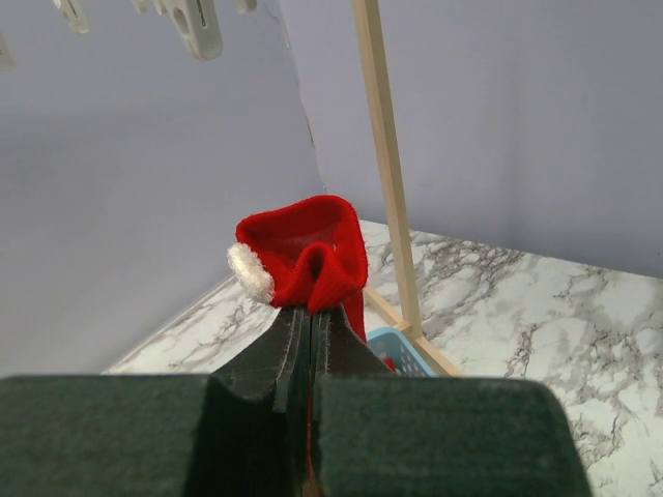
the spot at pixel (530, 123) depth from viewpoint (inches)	23
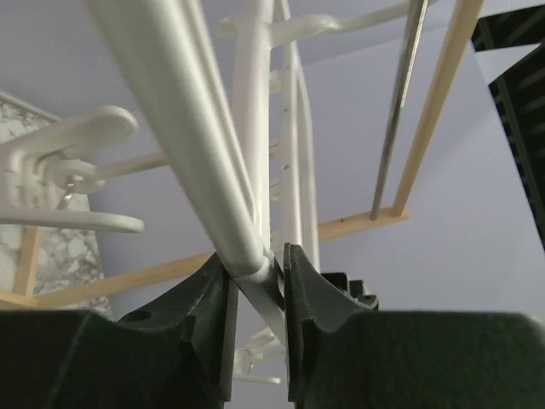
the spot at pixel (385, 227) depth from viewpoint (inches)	29
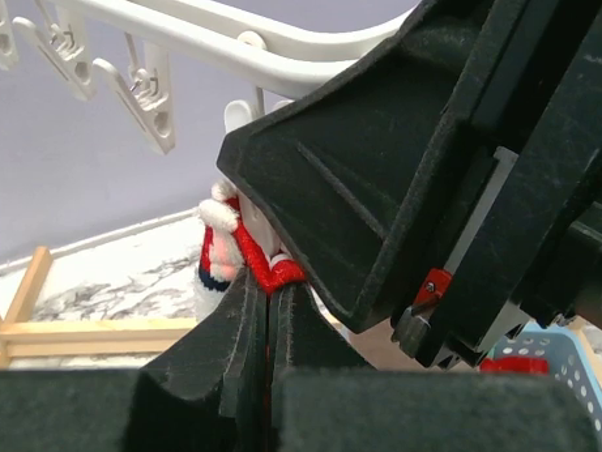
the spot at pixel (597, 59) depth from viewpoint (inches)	3
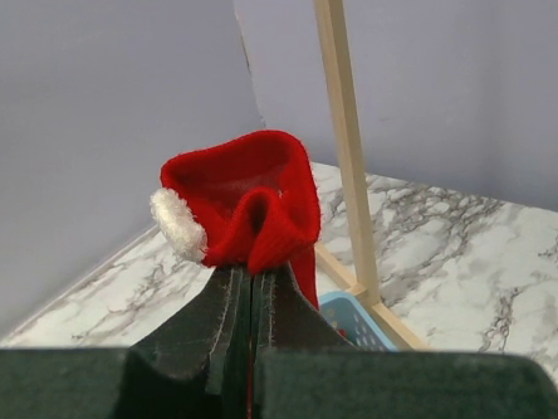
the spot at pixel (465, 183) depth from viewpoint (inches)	29
